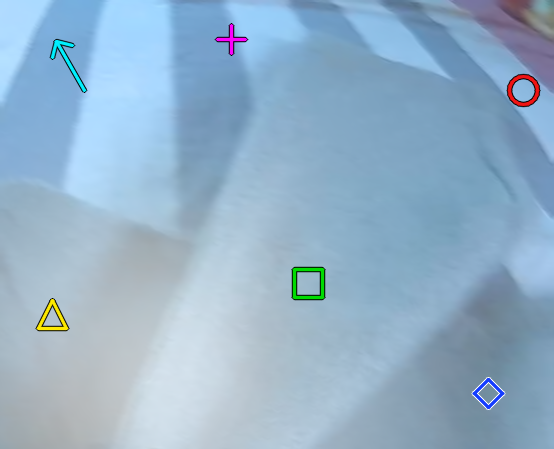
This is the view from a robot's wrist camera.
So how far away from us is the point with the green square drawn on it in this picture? The camera is 22.6 centimeters from the point with the green square drawn on it.
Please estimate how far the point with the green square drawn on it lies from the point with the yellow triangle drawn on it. Around 9.4 centimeters.
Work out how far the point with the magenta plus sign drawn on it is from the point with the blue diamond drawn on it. About 36.3 centimeters, straight-line.
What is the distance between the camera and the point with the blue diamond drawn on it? 24.7 centimeters, roughly.
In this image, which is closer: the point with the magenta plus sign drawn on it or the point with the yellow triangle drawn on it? The point with the yellow triangle drawn on it is nearer.
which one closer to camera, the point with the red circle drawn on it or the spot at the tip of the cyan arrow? The spot at the tip of the cyan arrow, by the look of it.
